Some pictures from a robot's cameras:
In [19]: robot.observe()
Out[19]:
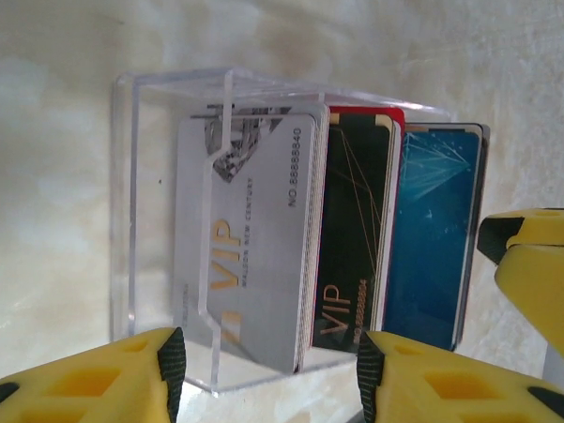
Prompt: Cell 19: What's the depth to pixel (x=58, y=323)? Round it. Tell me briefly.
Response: Estimated at 13 cm.

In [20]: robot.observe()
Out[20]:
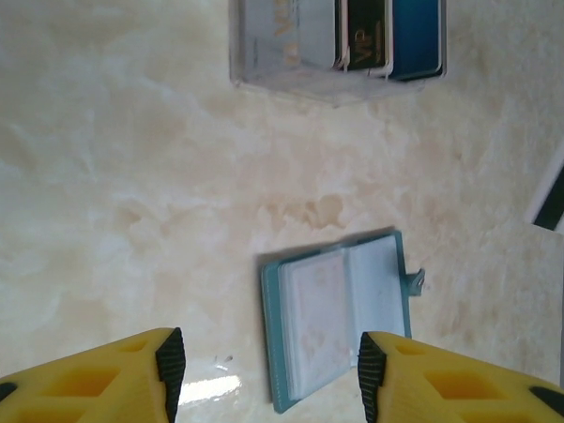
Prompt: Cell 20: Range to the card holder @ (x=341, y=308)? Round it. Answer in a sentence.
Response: It's 28 cm away.

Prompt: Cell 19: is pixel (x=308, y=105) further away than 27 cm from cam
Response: no

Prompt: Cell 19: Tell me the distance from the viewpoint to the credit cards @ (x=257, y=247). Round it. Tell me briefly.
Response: 13 cm from the camera.

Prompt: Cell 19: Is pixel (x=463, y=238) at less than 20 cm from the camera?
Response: yes

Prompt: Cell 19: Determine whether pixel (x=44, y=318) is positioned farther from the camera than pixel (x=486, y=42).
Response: no

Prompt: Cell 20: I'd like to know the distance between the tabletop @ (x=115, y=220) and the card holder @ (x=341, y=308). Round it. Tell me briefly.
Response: Approximately 18 cm.

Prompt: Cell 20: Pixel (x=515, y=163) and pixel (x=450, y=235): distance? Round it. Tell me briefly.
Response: Around 20 cm, point to point.

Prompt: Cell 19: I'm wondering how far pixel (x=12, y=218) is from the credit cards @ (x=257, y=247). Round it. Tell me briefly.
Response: 8 cm

